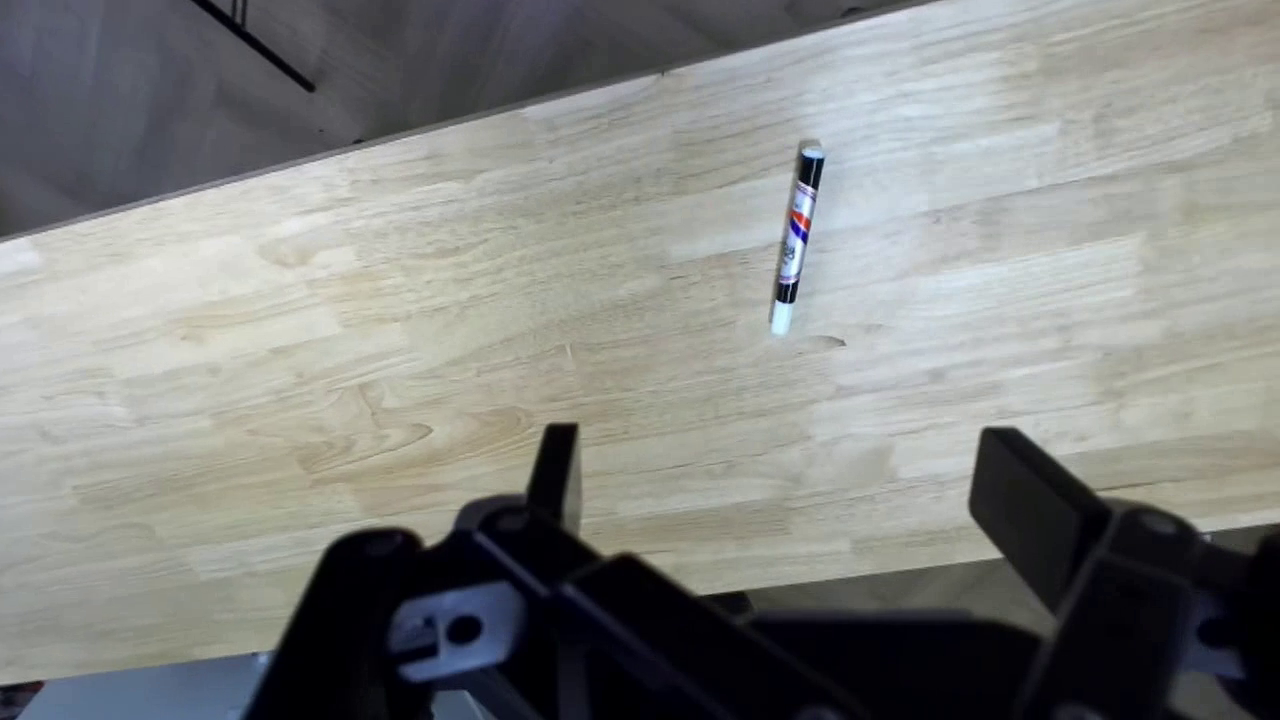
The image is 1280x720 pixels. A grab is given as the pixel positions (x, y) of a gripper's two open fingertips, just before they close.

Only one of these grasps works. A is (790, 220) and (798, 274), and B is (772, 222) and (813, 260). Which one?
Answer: B

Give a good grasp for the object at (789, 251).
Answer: [[768, 241], [822, 245]]

